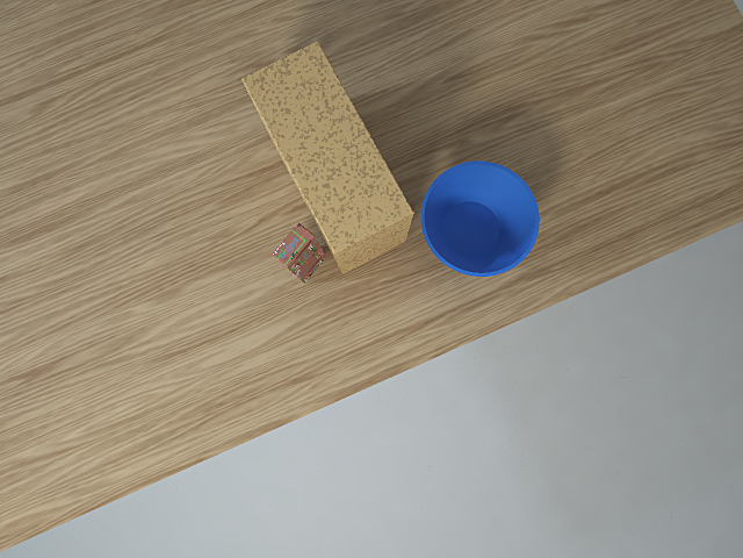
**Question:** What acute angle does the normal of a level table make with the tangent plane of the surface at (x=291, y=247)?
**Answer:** 90 degrees

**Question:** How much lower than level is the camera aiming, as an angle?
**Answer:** 82 degrees

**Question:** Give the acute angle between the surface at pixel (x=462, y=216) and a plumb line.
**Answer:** 90 degrees

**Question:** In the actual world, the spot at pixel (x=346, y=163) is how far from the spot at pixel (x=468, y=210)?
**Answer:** 143 millimetres

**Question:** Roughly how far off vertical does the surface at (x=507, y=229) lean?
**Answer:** 29 degrees

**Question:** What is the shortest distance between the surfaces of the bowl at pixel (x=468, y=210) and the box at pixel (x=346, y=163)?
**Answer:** 11 millimetres

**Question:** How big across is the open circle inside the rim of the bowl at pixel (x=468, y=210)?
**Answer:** 93 millimetres

